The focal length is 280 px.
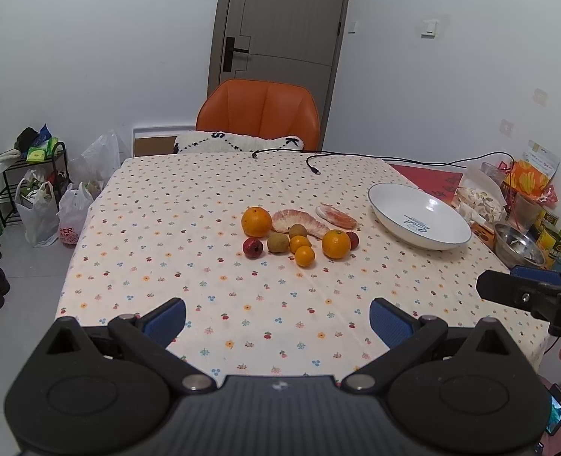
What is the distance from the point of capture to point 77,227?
4.044 ft

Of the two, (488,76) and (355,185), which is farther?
(488,76)

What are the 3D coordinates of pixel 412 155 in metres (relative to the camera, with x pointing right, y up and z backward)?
(0.647, 0.356, -1.235)

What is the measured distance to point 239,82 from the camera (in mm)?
1020

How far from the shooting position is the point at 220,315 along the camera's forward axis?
26.2 cm

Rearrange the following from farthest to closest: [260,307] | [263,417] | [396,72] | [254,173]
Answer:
[396,72] > [254,173] > [260,307] > [263,417]

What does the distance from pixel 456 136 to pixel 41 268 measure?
2190 millimetres

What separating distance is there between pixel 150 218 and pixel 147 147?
143.1 centimetres

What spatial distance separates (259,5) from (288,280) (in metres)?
1.798

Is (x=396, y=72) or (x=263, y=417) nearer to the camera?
(x=263, y=417)

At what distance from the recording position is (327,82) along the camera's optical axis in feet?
5.891

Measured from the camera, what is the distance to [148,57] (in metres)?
1.340

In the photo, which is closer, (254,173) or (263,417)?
(263,417)

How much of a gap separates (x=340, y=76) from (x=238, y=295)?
6.175ft

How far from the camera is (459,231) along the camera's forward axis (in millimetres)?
432

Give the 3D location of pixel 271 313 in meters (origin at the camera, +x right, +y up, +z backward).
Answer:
(-0.010, -0.086, -0.274)

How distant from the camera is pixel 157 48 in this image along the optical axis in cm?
132.7

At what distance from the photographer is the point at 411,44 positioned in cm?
108.0

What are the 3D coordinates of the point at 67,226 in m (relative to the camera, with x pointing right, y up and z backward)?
(-1.165, 0.016, -1.208)

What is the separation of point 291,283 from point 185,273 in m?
0.121

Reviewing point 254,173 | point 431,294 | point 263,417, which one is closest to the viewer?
point 263,417

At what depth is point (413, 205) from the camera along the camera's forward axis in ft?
1.683

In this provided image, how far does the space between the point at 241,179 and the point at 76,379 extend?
0.505 m
